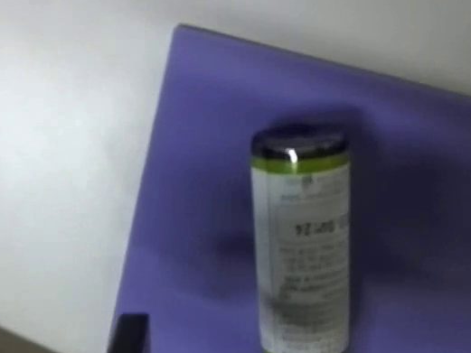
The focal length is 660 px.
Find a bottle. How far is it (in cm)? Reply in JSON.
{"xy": [300, 161], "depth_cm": 16.4}
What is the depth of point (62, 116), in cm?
18.3
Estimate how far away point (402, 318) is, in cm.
19.6
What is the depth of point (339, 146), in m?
0.17
